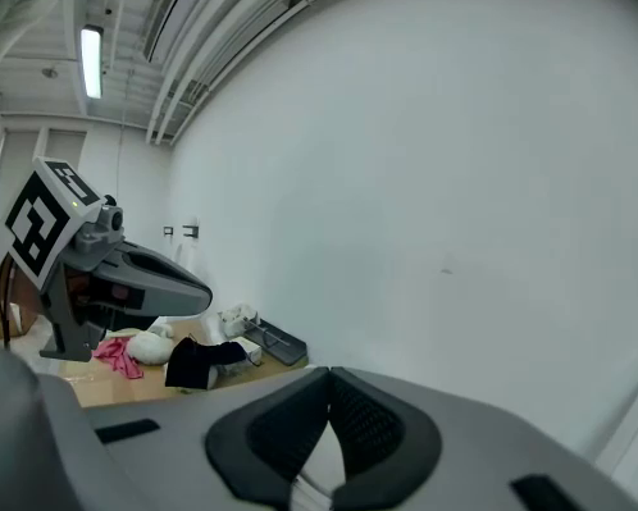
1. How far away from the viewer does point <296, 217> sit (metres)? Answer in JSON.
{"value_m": 0.719}
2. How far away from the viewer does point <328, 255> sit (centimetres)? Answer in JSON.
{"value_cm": 62.0}
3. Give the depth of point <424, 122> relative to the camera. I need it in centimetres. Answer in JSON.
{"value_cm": 43.3}
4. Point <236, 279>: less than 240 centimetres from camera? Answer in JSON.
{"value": true}
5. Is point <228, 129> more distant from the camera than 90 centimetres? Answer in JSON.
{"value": true}
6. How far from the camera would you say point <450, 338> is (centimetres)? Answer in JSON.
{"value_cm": 37.9}
